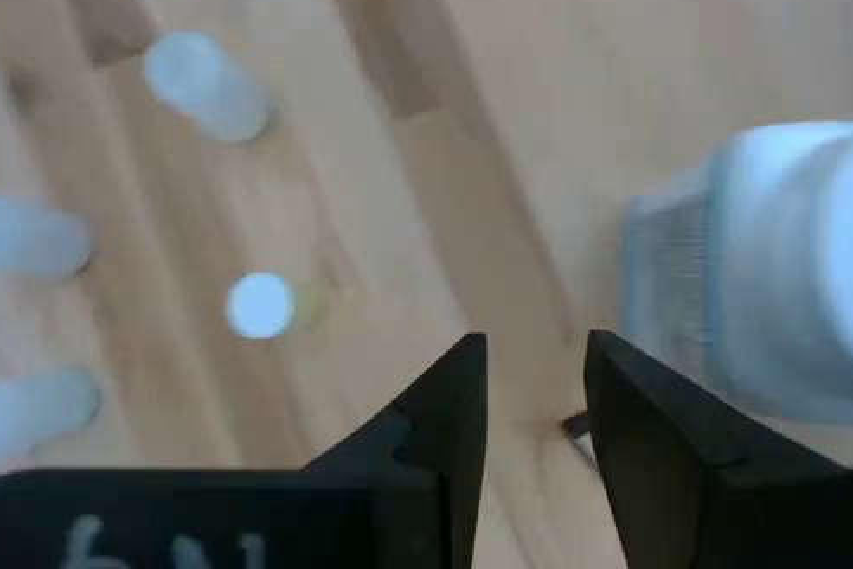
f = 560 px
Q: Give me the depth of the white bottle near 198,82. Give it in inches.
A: 9.2
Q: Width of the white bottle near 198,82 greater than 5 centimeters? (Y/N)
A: N
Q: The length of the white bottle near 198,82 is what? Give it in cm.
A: 5.9
